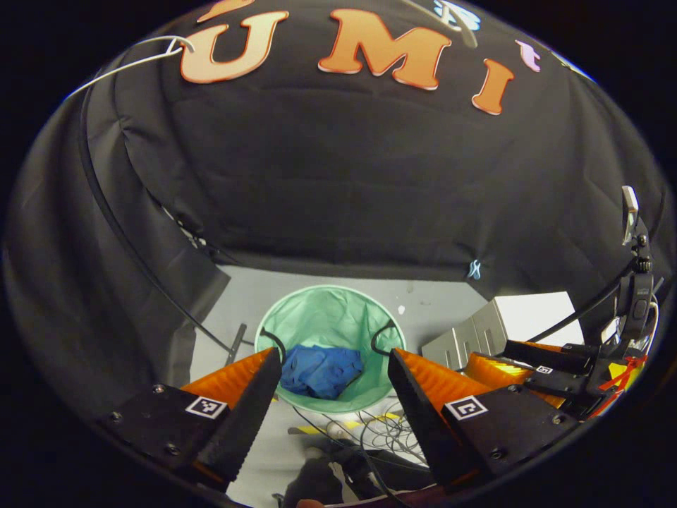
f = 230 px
What margin of depth does the round green hamper at column 332, row 315 have over the grey cabinet at column 486, row 331 in centimeters? Digits only.
17.9
hey which is further back, the point at column 278, row 255 or the blue garment at column 318, row 370
point at column 278, row 255
Going by depth from the camera, is the point at column 380, row 319 the nearer one relative to the point at column 431, row 185? (Y/N)
Y
What distance separates the point at column 322, row 196 from the camera in centimeters? Digits only.
82.1
How far do you reckon the round green hamper at column 332, row 315 is from the grey cabinet at column 486, row 331 in centimeters? Digits only.
50.7
Could you check which is nearer to the camera, the point at column 252, row 173 or the point at column 281, row 240?
point at column 252, row 173
